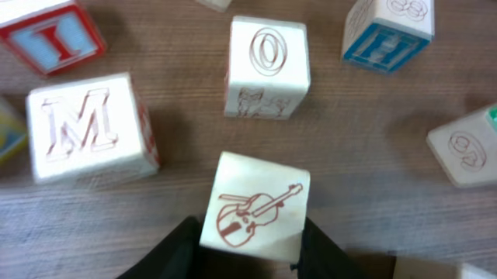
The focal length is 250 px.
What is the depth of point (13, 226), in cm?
9.2
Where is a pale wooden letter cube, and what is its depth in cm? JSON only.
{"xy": [268, 77], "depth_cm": 9.4}
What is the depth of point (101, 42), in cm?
11.2
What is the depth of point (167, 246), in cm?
6.8
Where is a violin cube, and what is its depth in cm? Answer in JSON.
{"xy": [254, 222], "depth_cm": 8.2}
